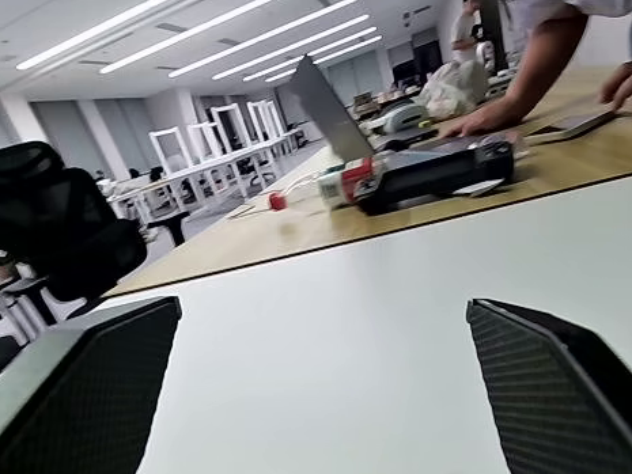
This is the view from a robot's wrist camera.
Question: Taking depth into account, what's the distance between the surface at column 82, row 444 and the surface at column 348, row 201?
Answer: 58.7 cm

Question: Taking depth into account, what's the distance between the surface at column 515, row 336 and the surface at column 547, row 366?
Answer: 1.1 cm

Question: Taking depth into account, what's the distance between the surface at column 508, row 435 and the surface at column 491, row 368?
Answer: 1.4 cm

